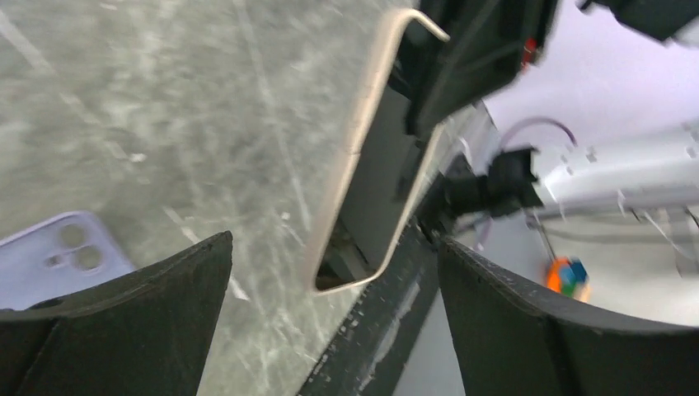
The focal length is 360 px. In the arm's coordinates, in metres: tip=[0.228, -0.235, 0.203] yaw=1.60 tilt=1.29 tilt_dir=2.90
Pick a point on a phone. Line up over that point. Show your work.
Phone: at (363, 216)
Where the gripper would land: (177, 271)
Gap right in the picture ≈ 0.036 m
Gap up in the picture ≈ 0.021 m
Picture right, in the arm's axes = (cos(yaw), sin(yaw)) = (cos(1.60), sin(1.60)) = (-0.029, 1.000)
Picture up, in the arm's axes = (-sin(yaw), cos(yaw)) = (-1.000, -0.029)
Move = gap right × picture right + gap up × picture up = 0.036 × (-0.029, 1.000) + 0.021 × (-1.000, -0.029) = (-0.022, 0.035) m
New position = tip + move = (0.228, -0.235) + (-0.022, 0.035) = (0.206, -0.200) m
Distance to move = √((-0.022)² + 0.035²) = 0.041 m
Lined up before the move (within 0.02 m)? 0.041 ≥ 0.02, so no
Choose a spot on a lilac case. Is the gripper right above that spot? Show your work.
Lilac case: at (62, 257)
Where the gripper would land: (177, 271)
Gap right in the picture ≈ -0.075 m
Gap up in the picture ≈ 0.003 m
Picture right, in the arm's axes = (cos(yaw), sin(yaw)) = (cos(1.60), sin(1.60)) = (-0.029, 1.000)
Picture up, in the arm's axes = (-sin(yaw), cos(yaw)) = (-1.000, -0.029)
Move = gap right × picture right + gap up × picture up = -0.075 × (-0.029, 1.000) + 0.003 × (-1.000, -0.029) = (-0.001, -0.075) m
New position = tip + move = (0.228, -0.235) + (-0.001, -0.075) = (0.227, -0.310) m
Distance to move = √((-0.001)² + (-0.075)²) = 0.075 m
Lined up (within 0.02 m)? 0.075 ≥ 0.02, so no
